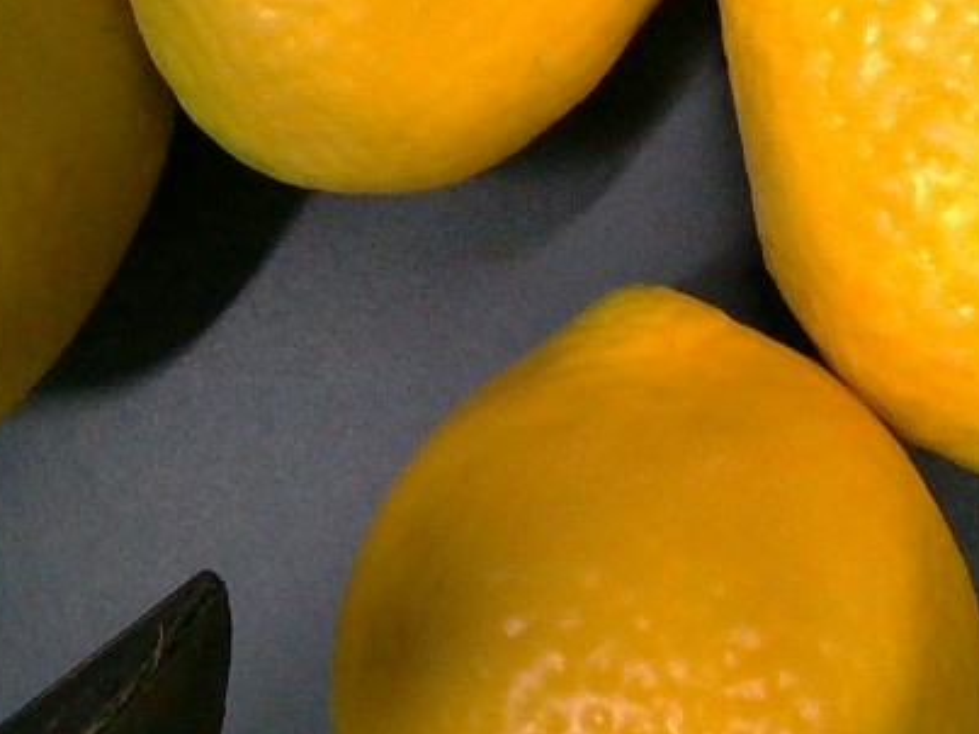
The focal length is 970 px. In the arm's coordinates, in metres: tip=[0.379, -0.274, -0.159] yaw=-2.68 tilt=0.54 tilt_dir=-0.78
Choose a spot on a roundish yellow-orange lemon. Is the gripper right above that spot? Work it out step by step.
Roundish yellow-orange lemon: at (666, 652)
Going straight down, the gripper lands at: (623, 615)
Gap right in the image ≈ 0.007 m
Gap up in the image ≈ 0.004 m
Image right, in the arm's axes = (cos(yaw), sin(yaw)) = (cos(-2.68), sin(-2.68)) = (-0.895, -0.445)
Image up, in the arm's axes = (-sin(yaw), cos(yaw)) = (0.445, -0.895)
Move = gap right * image right + gap up * image up = 0.007 * (-0.895, -0.445) + 0.004 * (0.445, -0.895) = (-0.004, -0.007) m
Goal = tip + move = (0.379, -0.274) + (-0.004, -0.007) = (0.375, -0.281) m
Distance to move = sqrt((-0.004)^2 + (-0.007)^2) = 0.008 m
Lined up (within 0.02 m)? 0.008 < 0.02, so yes
